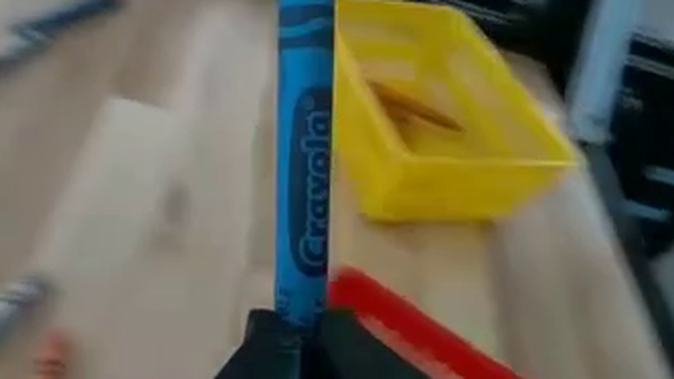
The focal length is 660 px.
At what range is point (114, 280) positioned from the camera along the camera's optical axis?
272 millimetres

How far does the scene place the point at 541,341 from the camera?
34.0cm

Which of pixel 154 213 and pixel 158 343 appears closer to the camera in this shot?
pixel 158 343

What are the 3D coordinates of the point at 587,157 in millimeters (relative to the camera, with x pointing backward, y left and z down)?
(-494, -174, -22)

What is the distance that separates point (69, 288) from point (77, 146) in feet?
0.298

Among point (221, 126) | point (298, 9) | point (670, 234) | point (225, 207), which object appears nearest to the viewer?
point (298, 9)

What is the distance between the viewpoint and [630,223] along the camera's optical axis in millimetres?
447

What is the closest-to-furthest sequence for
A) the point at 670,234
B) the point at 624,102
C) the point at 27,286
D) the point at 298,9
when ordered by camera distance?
the point at 298,9, the point at 27,286, the point at 624,102, the point at 670,234

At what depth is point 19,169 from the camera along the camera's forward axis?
297mm

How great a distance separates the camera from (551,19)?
1.822 feet

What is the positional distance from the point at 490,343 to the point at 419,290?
41 mm

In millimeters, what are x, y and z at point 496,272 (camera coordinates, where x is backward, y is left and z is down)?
(-367, -85, 45)

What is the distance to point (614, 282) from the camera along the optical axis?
396mm

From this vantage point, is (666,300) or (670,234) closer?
(666,300)

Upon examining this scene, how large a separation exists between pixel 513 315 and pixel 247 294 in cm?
14.0

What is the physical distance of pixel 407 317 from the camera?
24.2 cm

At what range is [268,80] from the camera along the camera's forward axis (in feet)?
1.398

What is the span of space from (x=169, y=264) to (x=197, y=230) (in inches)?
1.08

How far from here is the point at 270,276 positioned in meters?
0.307

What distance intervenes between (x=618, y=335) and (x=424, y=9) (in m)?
0.227

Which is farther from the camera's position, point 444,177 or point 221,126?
point 221,126

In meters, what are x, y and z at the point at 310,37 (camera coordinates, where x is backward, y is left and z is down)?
(-0.095, 0.004, -0.022)

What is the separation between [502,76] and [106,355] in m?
0.285
